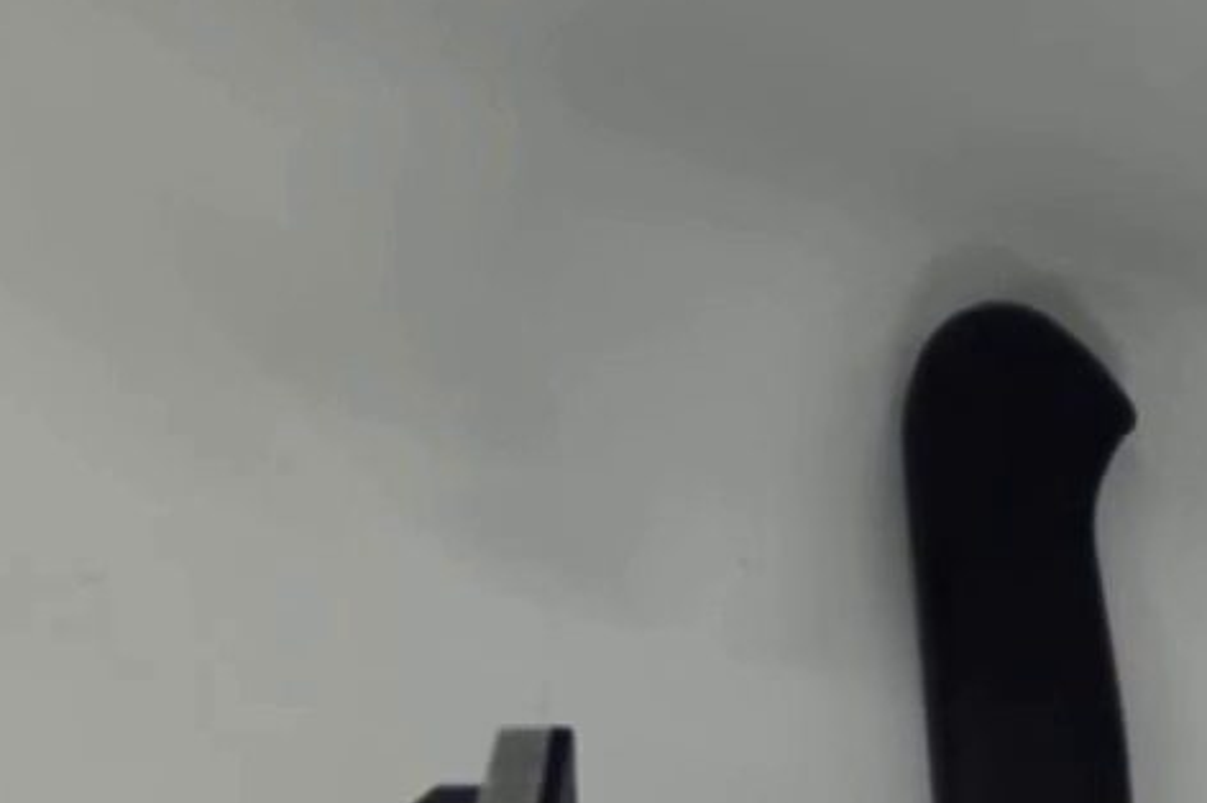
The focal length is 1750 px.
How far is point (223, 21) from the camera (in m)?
0.18
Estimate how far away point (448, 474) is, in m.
0.19
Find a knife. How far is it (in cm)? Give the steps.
Location: (1024, 732)
Opposite edges: (928, 756), (1125, 753)
Size in pixels = √((1125 - 928)² + (756 - 753)²) = 197 px
Actual size ≈ 2.1 cm
Distance = focal length × actual size / size in pixels = 1750 × 2.1 / 197 = 18.7 cm
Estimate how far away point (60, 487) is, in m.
0.18
